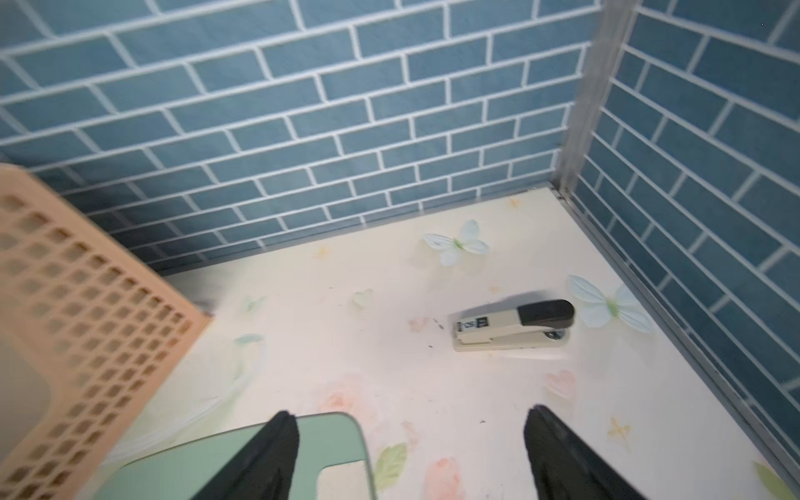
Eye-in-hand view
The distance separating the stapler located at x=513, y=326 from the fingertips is 295 mm.
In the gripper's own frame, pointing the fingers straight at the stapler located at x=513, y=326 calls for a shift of 136 mm right and 145 mm down.
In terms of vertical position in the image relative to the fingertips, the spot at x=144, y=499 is further down.
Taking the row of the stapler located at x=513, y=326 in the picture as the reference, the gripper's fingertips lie below it.
